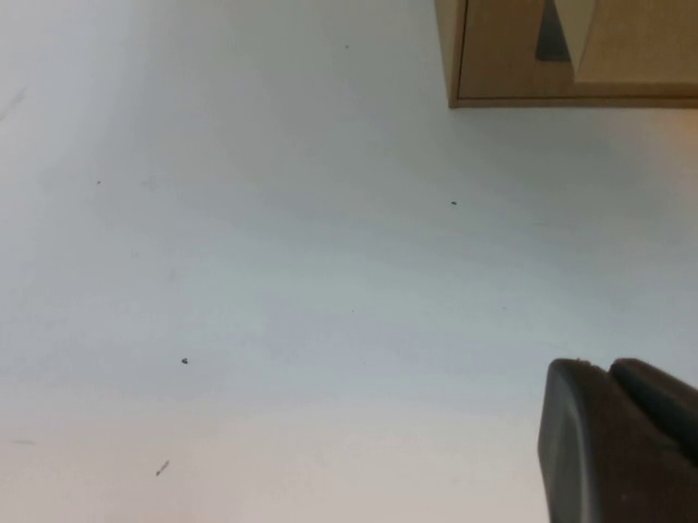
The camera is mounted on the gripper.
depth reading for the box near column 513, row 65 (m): 0.420
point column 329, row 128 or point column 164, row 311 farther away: point column 329, row 128
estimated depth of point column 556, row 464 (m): 0.106
